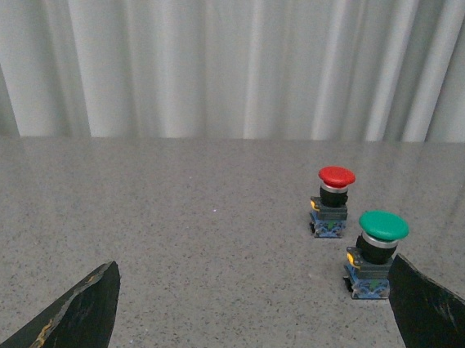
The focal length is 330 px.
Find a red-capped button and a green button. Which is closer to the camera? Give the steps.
Red-capped button: at (336, 176), depth ≈ 34.2 cm
Green button: at (383, 225), depth ≈ 26.2 cm
Depths: 26.2 < 34.2
Answer: green button
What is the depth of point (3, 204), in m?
0.437
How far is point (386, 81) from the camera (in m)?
0.619
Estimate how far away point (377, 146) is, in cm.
64.9
